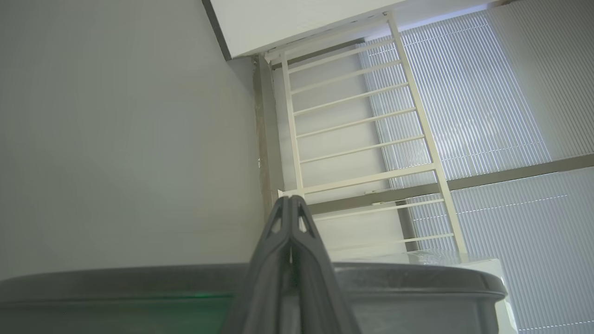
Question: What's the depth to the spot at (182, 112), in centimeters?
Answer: Roughly 77.4 centimeters from the viewpoint.

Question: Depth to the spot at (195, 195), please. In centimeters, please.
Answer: It's 76.9 centimeters away.

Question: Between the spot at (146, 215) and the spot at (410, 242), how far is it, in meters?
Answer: Roughly 1.053 meters in a straight line.

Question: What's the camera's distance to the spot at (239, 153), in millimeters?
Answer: That's 1089 millimeters.

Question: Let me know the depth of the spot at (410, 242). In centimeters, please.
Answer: Close to 103.3 centimeters.

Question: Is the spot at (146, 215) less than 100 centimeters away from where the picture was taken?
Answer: yep

